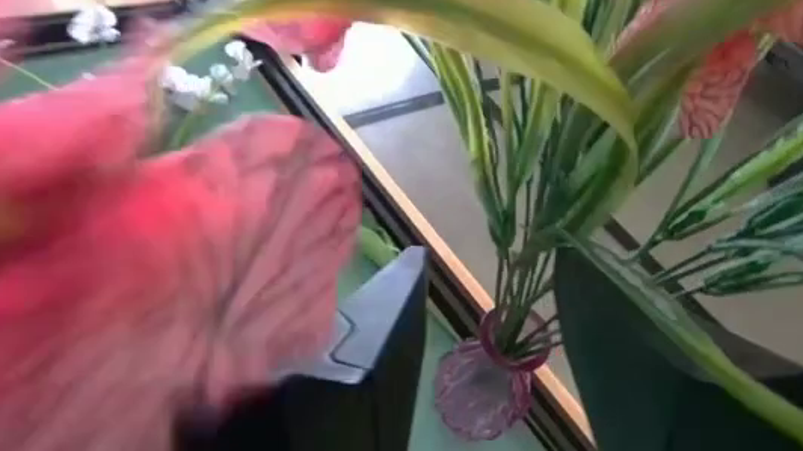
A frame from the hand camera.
How should the TCP move vertically in its camera image, up or down, to point straight at the purple vase? Tell me briefly. -> Down, toward the purple vase.
Determine if the end effector, advanced 70 millimetres along its pointing direction, would still be short of the purple vase. -> yes
